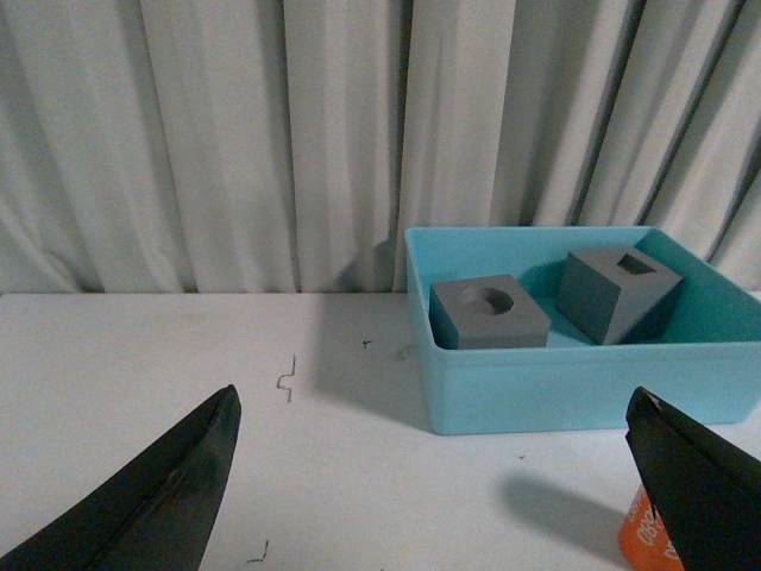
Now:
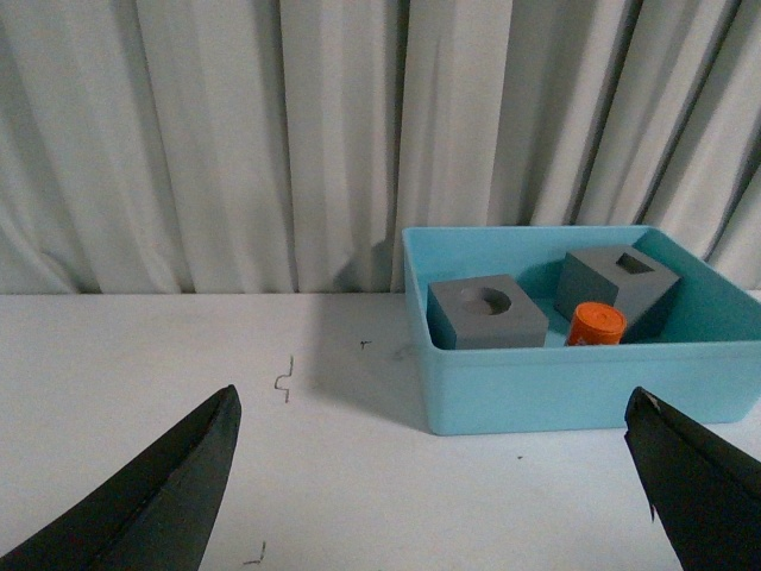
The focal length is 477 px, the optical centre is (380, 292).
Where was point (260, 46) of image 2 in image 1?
[264, 46]
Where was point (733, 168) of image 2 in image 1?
[734, 170]
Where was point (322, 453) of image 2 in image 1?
[325, 452]
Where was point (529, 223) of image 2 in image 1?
[531, 223]
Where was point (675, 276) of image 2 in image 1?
[678, 277]
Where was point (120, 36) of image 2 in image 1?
[125, 35]
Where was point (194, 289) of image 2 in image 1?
[196, 289]
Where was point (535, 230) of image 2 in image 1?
[537, 230]
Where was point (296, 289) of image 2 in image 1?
[298, 289]
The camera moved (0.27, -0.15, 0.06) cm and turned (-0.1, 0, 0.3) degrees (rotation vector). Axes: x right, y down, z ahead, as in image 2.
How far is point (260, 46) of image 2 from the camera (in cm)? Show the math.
Same point in image 1: (264, 46)
Lens distortion: small
Without the rotation = (264, 46) rotated by (0.1, 0, -0.3) degrees = (263, 46)
Disparity in x = 263 - 260 = 3 px, too small to triangulate
Depth by eye ≈ 46.0 cm
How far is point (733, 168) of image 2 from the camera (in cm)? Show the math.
Same point in image 1: (734, 170)
Lens distortion: small
Without the rotation = (734, 170) rotated by (0.1, 0, -0.3) degrees = (734, 167)
Disparity in x = 734 - 733 = 1 px, too small to triangulate
Depth by eye ≈ 55.4 cm
